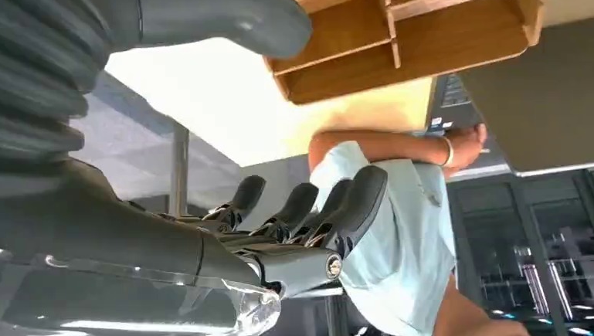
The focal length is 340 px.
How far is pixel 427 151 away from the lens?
0.616 m

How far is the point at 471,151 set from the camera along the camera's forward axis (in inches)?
25.78

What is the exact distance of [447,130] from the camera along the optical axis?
67.9cm

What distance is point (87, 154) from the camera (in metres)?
2.152

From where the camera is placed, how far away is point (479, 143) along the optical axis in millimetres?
661
